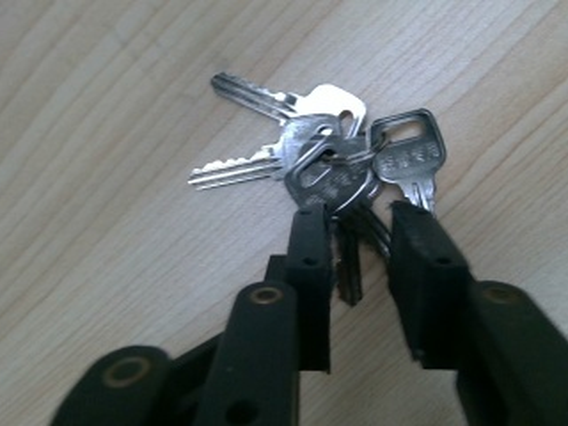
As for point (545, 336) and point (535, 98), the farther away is point (535, 98).
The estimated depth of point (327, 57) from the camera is 124mm.
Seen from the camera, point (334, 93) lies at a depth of 123mm.
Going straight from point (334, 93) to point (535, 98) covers 62mm.
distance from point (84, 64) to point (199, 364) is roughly 119mm
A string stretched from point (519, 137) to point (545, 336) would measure 77mm.
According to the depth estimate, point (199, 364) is 68mm from the camera.
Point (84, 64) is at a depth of 140mm.
